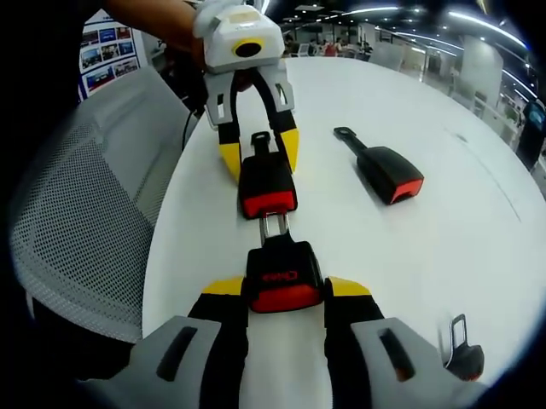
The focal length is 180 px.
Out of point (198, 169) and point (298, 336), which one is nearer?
point (298, 336)

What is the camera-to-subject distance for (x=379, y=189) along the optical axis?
16.5 cm

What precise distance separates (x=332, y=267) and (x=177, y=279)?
0.137m

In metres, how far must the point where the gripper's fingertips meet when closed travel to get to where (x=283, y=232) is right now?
0.045

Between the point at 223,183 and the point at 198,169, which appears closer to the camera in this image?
the point at 223,183

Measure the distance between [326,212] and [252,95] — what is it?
0.450 metres

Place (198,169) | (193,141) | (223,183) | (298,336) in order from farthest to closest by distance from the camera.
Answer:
1. (193,141)
2. (198,169)
3. (223,183)
4. (298,336)

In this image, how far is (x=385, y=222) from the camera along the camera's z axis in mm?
150

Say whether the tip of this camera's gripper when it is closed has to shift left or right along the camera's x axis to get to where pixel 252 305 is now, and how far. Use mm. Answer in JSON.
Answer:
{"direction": "left", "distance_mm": 21}

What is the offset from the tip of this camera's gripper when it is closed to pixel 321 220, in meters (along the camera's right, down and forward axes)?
(0.034, -0.044, 0.036)

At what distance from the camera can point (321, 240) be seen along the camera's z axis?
5.84 inches

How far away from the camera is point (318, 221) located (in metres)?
0.162

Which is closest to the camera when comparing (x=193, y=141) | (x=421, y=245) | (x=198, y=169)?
(x=421, y=245)

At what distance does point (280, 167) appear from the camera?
17.6 centimetres

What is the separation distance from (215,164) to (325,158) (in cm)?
15.0

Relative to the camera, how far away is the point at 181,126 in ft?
1.114

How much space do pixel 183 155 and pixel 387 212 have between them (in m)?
0.312

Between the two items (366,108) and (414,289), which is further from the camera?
(366,108)

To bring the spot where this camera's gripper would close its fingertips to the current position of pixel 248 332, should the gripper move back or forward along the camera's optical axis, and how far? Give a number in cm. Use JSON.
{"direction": "back", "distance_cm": 2.1}

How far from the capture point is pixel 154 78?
0.250 metres

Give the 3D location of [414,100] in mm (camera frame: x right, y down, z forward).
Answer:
(428, -319, 388)

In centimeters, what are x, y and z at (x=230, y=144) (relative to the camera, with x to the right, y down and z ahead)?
(-5.1, -5.9, 17.9)

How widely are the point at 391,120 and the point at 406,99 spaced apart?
0.848 feet

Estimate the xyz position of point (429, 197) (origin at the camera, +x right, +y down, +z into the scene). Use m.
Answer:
(0.177, -0.004, 0.159)

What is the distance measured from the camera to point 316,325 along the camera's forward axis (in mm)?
104

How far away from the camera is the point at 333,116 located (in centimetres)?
30.3

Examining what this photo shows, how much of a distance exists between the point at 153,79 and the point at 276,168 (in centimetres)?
35.9
